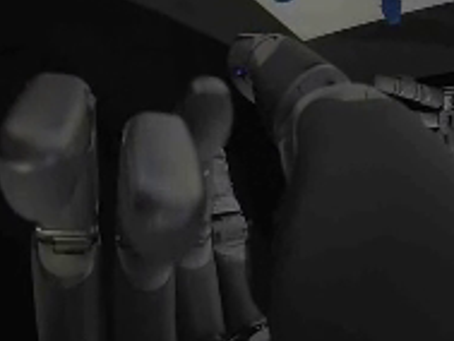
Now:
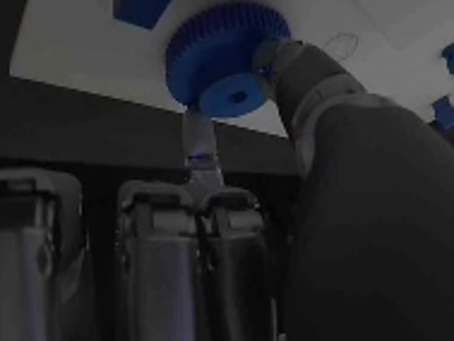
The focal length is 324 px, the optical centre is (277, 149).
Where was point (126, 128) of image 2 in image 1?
out of view
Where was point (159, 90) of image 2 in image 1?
out of view
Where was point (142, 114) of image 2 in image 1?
out of view
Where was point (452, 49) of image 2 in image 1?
out of view
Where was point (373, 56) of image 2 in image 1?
out of view
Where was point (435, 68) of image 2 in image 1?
out of view
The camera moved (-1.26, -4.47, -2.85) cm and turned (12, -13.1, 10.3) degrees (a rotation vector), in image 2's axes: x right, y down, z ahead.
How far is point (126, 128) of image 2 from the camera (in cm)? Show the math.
Same point in image 1: out of view, so can't triangulate
Depth: about 18.9 cm
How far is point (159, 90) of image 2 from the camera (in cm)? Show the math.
Same point in image 1: out of view, so can't triangulate
Depth: about 15.9 cm
